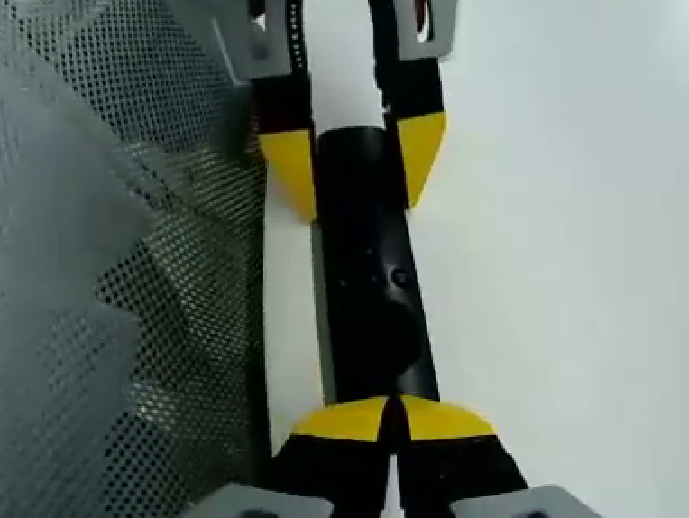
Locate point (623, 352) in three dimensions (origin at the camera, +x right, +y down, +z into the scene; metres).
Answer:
(0.124, 0.046, 0.135)

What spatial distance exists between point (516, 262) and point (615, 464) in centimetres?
10.6

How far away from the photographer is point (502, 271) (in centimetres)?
16.0

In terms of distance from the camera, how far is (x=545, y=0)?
0.27 m

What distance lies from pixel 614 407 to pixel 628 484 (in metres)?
0.04

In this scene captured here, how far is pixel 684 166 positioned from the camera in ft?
0.57

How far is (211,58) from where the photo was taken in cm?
19.8

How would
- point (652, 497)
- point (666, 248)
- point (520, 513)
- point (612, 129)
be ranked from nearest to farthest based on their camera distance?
point (520, 513) < point (652, 497) < point (666, 248) < point (612, 129)

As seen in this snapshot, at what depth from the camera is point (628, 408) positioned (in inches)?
4.86

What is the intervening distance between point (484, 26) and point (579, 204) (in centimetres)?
17.8

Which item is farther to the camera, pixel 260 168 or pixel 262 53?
pixel 260 168

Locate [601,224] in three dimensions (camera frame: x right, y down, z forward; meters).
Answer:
(0.132, -0.016, 0.164)

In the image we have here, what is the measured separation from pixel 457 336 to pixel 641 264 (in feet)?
0.35

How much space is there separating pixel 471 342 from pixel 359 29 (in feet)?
0.78

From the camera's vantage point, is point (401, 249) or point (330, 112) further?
point (330, 112)

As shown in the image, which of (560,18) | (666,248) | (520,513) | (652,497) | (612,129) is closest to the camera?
(520,513)

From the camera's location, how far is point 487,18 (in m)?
0.25

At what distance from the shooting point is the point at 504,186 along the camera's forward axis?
17.9 centimetres

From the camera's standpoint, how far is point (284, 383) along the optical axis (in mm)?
145

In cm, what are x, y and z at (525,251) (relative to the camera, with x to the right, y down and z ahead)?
(8.4, -0.2, 16.2)

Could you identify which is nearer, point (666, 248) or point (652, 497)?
point (652, 497)

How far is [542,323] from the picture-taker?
0.15m

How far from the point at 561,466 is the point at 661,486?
59 millimetres
